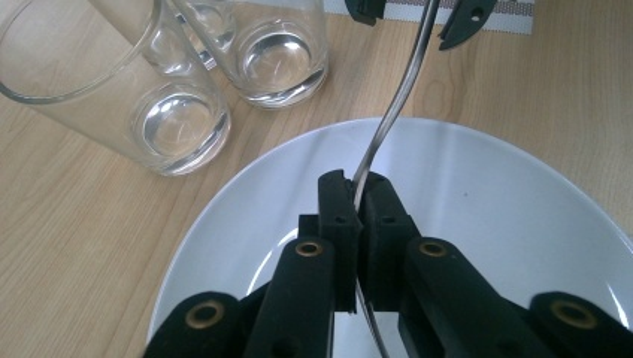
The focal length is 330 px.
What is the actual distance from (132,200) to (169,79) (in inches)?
3.56

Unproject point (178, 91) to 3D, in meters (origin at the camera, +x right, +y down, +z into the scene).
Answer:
(-0.064, -0.040, 0.148)

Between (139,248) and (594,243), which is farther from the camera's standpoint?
(139,248)

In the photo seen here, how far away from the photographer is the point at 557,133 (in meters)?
0.170

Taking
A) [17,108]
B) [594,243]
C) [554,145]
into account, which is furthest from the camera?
[17,108]

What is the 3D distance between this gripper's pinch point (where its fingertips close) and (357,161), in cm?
5.3

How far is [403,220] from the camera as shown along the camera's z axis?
0.076m

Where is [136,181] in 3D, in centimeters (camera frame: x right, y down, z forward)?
(-11.1, 0.1, 19.8)

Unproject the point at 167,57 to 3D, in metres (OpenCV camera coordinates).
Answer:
(-0.062, -0.050, 0.133)

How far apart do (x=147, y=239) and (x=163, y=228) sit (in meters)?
0.011

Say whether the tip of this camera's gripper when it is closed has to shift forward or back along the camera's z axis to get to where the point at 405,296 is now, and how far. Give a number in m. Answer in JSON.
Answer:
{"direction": "back", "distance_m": 0.041}

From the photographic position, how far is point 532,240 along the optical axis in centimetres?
14.0

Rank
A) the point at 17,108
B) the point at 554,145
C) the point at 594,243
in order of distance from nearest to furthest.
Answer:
the point at 594,243, the point at 554,145, the point at 17,108

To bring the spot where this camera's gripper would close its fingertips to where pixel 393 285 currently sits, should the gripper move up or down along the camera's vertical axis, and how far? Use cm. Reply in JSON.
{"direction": "down", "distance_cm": 1.8}

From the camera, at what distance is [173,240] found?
7.07 inches

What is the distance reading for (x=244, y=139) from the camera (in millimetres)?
197

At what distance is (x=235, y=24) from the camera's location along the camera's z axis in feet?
0.462

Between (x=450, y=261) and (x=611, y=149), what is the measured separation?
159mm

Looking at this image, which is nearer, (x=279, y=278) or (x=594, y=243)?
(x=279, y=278)

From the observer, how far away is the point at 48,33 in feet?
0.486

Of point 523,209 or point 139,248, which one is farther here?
point 139,248

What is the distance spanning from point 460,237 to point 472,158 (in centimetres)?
3.7

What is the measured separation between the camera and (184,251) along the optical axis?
0.491 ft

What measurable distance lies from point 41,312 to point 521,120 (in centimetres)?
28.2

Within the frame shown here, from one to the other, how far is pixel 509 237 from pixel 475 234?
0.014 metres

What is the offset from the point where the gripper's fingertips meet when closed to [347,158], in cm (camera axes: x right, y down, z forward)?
(0.5, -1.8, 4.9)

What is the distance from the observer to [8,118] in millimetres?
234
